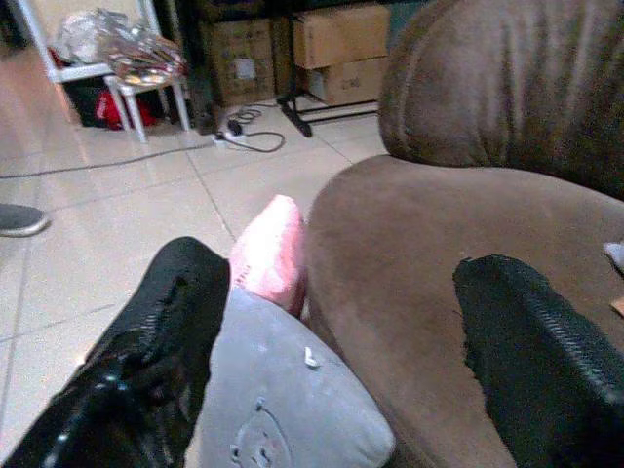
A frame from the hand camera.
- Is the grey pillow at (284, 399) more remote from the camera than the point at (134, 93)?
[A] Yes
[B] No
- B
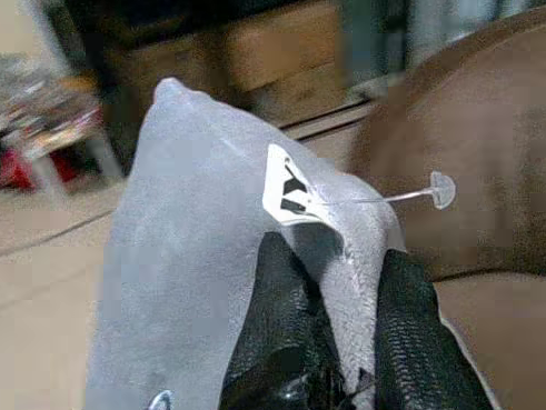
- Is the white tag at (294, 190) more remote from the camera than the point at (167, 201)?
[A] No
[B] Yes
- A
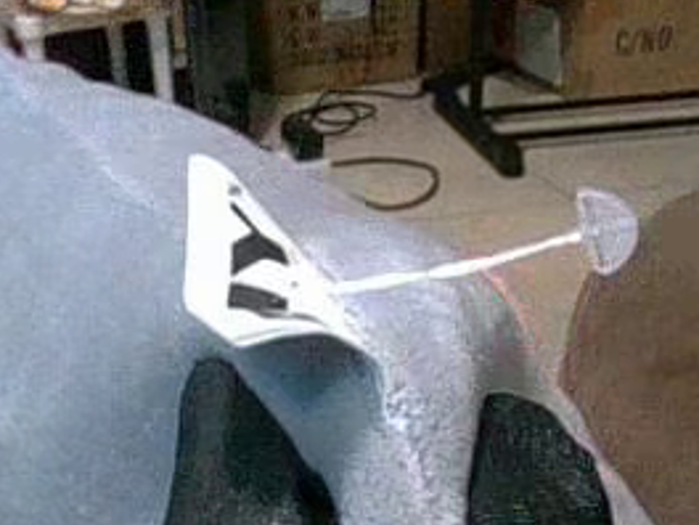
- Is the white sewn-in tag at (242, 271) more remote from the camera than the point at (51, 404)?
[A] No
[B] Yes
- A
